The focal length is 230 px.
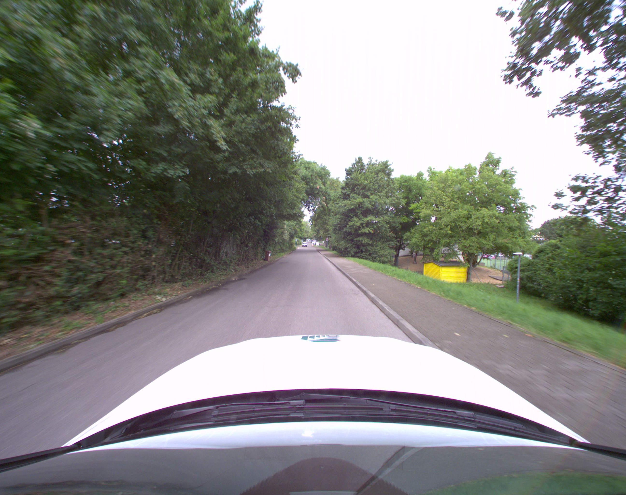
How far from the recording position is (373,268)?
14.5 m

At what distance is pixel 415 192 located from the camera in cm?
2974

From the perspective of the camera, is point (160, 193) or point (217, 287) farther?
point (217, 287)

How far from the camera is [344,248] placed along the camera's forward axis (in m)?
28.1

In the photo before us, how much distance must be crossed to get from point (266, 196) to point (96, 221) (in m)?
6.58

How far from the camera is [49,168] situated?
12.4ft

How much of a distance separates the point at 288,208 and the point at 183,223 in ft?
31.0

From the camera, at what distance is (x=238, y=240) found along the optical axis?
43.6ft

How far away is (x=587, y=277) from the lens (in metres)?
13.5

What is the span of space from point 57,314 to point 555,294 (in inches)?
970

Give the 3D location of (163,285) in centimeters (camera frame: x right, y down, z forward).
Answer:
(-477, 121, 727)

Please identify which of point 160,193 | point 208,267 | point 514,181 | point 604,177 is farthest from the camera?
point 514,181

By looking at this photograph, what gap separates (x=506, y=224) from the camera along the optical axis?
2391 cm

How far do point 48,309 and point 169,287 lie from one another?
9.48 ft

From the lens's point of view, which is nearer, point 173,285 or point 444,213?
point 173,285

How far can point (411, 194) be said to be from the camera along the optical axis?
3195 cm

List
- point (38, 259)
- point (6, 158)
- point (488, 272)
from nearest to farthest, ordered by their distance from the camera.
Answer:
point (6, 158) → point (38, 259) → point (488, 272)

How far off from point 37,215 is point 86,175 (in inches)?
45.0

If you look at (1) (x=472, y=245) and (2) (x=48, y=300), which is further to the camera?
(1) (x=472, y=245)

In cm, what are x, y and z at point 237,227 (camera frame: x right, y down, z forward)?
(-466, -105, 1360)

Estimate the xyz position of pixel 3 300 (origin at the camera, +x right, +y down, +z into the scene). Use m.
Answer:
(-4.68, 0.80, 3.49)

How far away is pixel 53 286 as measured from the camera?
14.0 ft

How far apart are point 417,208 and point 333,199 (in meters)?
19.2
